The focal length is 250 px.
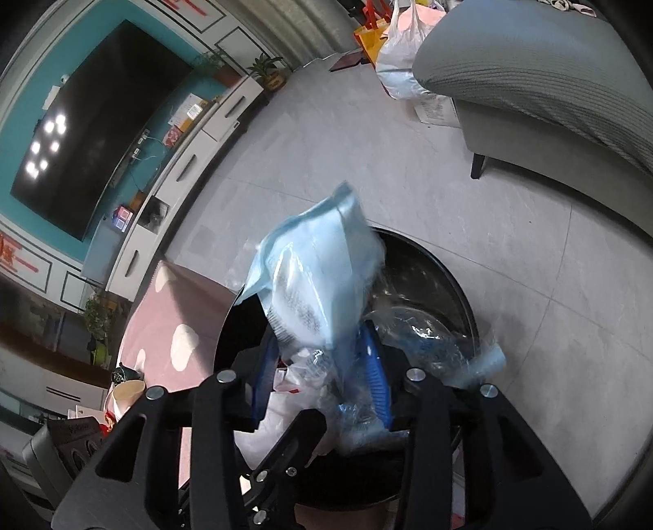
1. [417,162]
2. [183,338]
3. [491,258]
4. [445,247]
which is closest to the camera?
[183,338]

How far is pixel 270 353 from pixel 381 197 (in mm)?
706

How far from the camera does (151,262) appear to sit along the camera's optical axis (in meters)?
1.60

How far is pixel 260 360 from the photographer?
0.08 meters

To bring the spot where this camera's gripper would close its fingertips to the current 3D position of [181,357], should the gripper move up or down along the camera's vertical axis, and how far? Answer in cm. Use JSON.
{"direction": "down", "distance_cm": 8.3}

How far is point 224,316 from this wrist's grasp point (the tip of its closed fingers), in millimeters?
354

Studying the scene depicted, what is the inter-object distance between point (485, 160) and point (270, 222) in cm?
81.1

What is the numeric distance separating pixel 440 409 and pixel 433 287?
0.338 ft

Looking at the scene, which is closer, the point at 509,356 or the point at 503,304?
the point at 509,356

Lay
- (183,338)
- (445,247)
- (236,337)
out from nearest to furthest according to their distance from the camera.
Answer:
(236,337) < (183,338) < (445,247)

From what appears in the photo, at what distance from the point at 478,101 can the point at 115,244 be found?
215.0cm

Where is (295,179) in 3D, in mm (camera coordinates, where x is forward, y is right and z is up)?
(1023, -120, 364)

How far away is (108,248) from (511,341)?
88.85 inches

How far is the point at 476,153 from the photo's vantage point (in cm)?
47.8

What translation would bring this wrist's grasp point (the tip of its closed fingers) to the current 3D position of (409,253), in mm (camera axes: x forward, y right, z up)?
(33, 56, 44)

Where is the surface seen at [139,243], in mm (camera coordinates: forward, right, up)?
(1471, -1341, 161)

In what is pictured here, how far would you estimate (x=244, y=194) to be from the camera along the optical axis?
1.24m

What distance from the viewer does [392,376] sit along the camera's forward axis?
7.3cm

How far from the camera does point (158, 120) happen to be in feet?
4.63

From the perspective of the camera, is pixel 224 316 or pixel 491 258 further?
pixel 491 258

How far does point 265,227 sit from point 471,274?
78.2 centimetres

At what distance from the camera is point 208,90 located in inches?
61.13

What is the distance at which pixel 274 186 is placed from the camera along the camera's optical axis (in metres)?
1.09

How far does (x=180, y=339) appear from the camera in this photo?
0.29 metres

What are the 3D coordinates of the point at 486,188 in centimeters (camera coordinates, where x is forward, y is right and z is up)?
(53.7, 42.7, 20.0)

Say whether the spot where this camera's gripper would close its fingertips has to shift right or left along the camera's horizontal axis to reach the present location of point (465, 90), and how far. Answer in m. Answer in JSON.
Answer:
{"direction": "right", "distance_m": 0.238}

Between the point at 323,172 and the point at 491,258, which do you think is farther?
the point at 323,172
